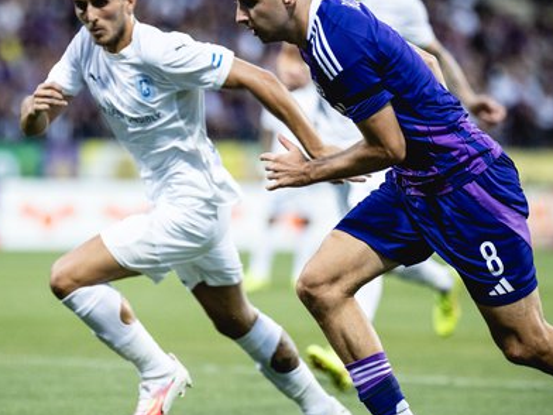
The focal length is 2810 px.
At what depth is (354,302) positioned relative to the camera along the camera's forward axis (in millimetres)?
12746

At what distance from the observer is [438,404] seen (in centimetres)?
1820

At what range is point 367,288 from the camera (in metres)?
18.9

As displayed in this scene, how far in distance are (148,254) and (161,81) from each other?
92 centimetres

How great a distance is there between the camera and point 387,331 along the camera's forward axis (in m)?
27.2

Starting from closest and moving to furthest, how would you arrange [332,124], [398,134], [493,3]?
[398,134], [332,124], [493,3]

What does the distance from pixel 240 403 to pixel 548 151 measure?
4029cm

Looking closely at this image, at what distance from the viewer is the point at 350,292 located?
12.6m

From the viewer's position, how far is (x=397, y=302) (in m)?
33.8

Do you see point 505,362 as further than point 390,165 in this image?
Yes

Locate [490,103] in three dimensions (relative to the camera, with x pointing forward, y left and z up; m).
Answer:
(17.85, -1.36, 0.66)

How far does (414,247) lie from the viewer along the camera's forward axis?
1269 centimetres

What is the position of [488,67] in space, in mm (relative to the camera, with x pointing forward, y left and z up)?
(62938, -4751, 3141)

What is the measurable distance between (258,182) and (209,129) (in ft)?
6.43

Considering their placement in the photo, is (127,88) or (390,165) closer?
(390,165)

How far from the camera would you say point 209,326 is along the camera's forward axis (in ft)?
91.0

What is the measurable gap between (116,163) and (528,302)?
127 ft

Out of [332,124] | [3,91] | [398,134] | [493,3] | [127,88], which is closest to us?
[398,134]

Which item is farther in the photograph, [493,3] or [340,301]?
[493,3]

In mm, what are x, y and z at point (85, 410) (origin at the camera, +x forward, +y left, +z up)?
(17579, 1197, -1268)

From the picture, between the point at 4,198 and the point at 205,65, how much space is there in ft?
111

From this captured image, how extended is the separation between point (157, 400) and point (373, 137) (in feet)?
11.6

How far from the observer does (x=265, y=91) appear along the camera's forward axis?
45.6ft
